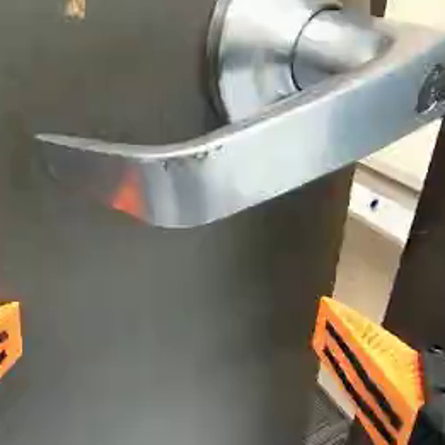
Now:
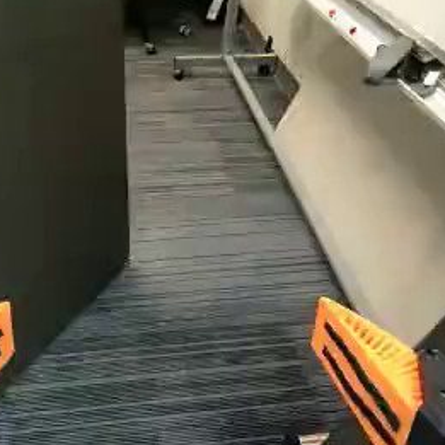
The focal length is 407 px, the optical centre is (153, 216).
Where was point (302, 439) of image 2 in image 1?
out of view
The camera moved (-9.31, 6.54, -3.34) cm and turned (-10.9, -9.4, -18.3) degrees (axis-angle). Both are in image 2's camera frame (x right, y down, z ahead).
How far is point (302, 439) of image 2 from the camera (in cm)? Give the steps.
Same point in image 1: out of view, so can't triangulate
Estimated depth ≈ 87.0 cm
